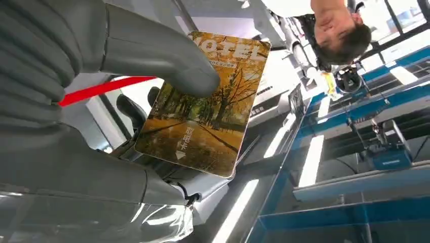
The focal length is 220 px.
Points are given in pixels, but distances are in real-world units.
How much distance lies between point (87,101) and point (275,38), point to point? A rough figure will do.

Approx. 11 ft

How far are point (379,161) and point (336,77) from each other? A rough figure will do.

Approx. 3 ft

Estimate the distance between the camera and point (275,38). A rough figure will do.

Approx. 11 ft

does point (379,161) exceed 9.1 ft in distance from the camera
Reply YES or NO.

NO

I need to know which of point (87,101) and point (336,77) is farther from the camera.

Point (87,101)

